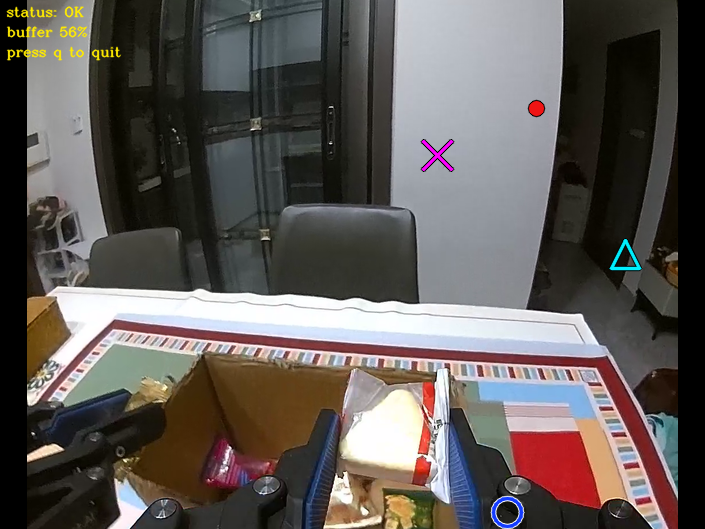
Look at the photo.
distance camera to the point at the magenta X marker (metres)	1.21
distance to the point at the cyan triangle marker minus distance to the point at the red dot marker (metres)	1.10
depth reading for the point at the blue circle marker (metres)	0.06
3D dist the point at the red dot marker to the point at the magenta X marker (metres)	0.41
